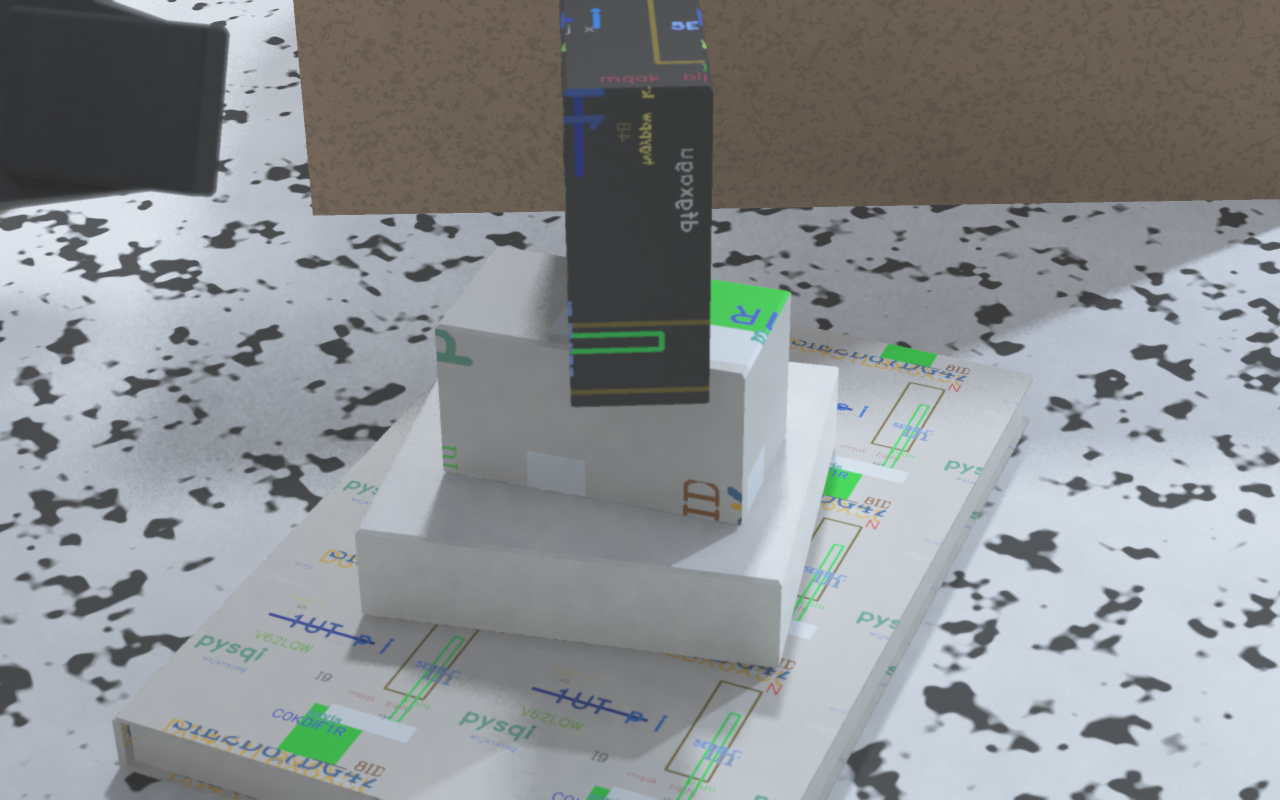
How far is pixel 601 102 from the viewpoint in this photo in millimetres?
408

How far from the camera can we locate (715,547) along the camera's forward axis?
46.7cm

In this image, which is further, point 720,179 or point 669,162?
point 720,179

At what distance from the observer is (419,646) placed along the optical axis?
18.76 inches

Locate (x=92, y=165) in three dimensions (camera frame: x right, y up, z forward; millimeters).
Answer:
(-68, 29, 285)

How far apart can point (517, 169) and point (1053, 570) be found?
214 millimetres

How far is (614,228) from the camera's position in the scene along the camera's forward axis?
1.385ft

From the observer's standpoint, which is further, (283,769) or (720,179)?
(720,179)

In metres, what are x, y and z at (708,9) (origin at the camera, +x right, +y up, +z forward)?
(0.019, 0.107, 0.633)

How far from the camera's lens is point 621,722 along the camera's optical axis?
0.456 meters

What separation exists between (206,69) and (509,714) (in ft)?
0.679

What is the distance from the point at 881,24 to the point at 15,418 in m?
0.254

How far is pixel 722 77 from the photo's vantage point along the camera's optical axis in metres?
0.644

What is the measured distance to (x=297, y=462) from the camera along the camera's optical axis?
55.8 cm

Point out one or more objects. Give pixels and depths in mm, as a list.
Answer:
- box (637, 201): 419 mm

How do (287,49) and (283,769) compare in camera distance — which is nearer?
(283,769)

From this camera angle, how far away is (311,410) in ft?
1.893

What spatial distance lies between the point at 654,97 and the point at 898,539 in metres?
0.141
